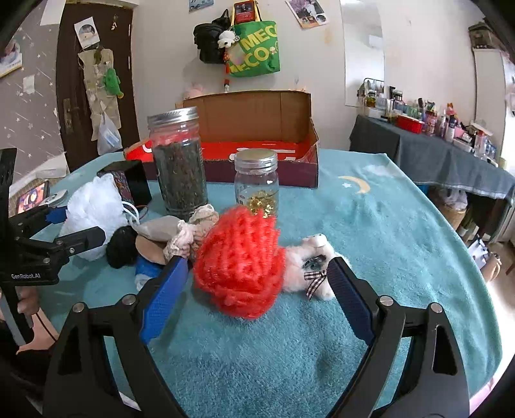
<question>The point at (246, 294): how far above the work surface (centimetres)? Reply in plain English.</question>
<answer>Its height is 3.9 centimeters.</answer>
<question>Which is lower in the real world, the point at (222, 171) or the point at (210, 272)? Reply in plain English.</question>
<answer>The point at (222, 171) is lower.</answer>
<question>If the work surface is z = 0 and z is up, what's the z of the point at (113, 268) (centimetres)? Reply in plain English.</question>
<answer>Its height is 0.0 centimeters.</answer>
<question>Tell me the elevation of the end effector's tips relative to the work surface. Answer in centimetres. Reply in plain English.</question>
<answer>The tips are 3.3 centimeters up.</answer>
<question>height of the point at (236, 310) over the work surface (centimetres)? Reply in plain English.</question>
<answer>Its height is 2.6 centimeters.</answer>
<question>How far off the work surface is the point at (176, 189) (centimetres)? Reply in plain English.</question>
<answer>It's 4.1 centimeters up.</answer>
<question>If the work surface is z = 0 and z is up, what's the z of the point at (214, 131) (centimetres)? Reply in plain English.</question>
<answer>Its height is 3.5 centimeters.</answer>
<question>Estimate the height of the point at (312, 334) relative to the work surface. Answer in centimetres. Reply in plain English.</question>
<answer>It's 0.0 centimeters up.</answer>
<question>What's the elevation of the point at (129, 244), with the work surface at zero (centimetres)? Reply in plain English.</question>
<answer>Its height is 2.0 centimeters.</answer>
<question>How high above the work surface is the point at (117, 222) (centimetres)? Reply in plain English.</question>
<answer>Its height is 3.7 centimeters.</answer>
